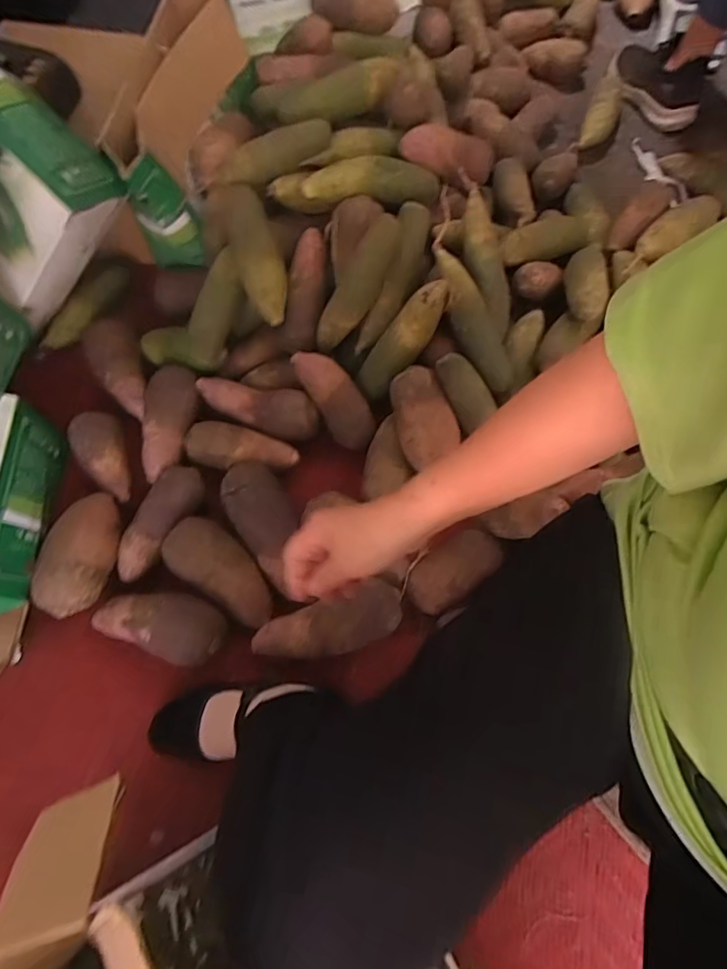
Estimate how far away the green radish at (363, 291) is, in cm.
74.6
